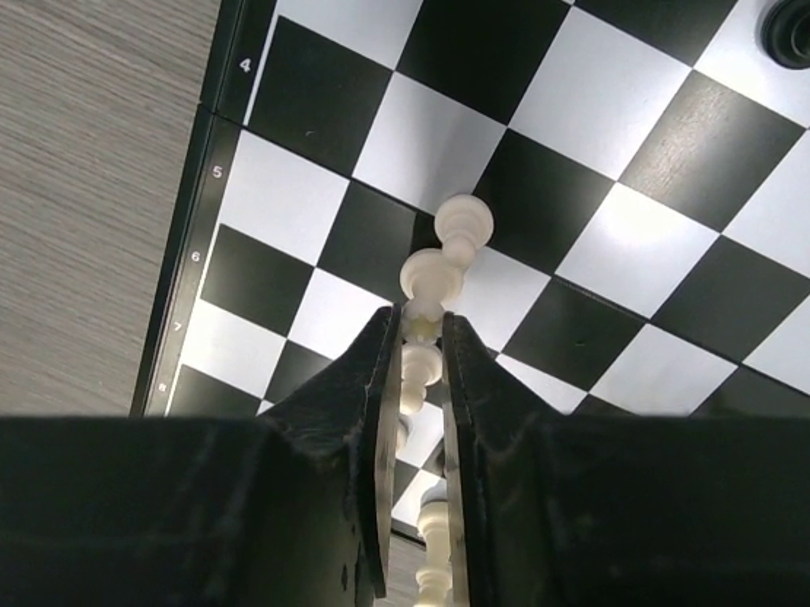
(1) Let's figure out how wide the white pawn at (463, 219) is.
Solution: 0.6 inches.
